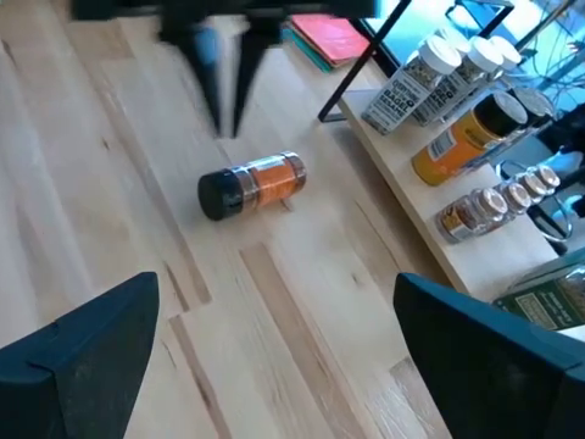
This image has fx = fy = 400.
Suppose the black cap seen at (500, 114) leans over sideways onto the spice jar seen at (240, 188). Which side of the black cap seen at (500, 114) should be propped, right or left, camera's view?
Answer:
left
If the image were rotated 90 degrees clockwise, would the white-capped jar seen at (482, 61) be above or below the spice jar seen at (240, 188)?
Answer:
below
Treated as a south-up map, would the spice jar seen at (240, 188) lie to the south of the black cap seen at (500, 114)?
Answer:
no
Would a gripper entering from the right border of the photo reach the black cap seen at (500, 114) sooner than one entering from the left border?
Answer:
yes
